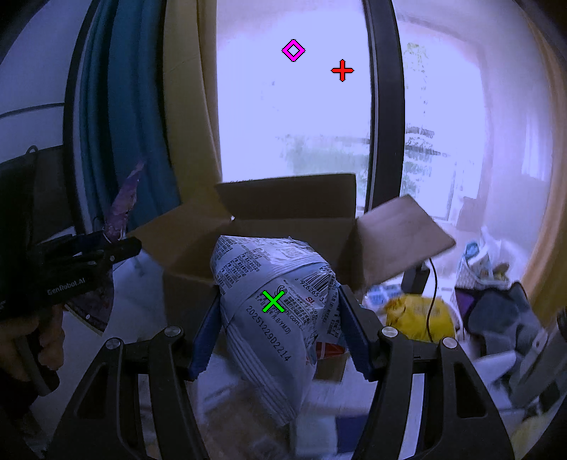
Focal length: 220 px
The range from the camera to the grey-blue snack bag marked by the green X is 3.6 in.
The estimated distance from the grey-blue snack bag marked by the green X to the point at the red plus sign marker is 21.1 in.
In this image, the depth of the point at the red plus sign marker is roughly 15.7 in.
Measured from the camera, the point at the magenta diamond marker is 15.6 in away.
